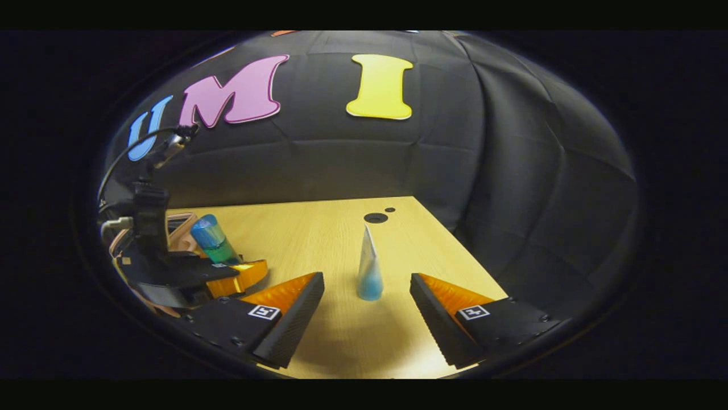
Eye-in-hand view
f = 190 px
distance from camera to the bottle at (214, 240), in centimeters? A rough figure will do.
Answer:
Around 15 centimeters.
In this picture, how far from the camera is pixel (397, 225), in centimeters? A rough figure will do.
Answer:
Around 38 centimeters.
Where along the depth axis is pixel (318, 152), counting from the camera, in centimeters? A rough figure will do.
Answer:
Around 41 centimeters.
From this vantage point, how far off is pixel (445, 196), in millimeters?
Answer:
Around 557 millimeters.
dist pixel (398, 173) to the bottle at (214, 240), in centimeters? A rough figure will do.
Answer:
Around 45 centimeters.
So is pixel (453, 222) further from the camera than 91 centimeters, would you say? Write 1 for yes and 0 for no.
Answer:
0
